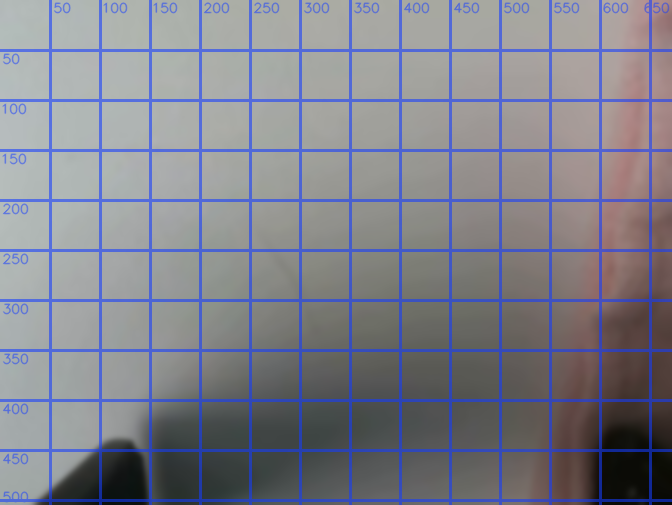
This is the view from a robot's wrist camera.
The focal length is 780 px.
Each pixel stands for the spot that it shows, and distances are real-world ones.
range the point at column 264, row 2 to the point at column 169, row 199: 2.9 centimeters
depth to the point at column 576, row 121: 10.1 centimeters
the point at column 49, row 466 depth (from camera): 12.3 centimeters
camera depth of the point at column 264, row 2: 9.8 centimeters
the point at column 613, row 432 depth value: 11.0 centimeters
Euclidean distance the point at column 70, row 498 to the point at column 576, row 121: 7.7 centimeters
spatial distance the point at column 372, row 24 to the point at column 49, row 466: 8.3 centimeters
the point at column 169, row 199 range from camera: 10.7 centimeters
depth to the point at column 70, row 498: 9.1 centimeters
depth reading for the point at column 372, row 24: 9.8 centimeters
